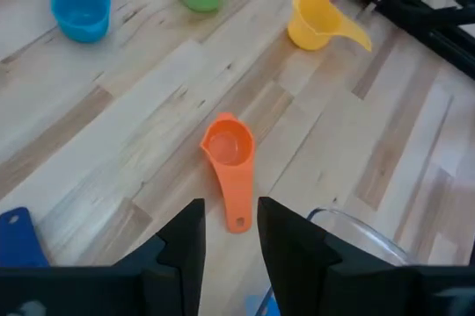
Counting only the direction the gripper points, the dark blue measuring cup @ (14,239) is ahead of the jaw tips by 125 millimeters.
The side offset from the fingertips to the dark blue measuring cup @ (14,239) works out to 188 millimeters left.
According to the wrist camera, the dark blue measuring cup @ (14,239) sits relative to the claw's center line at 103 millimeters down.
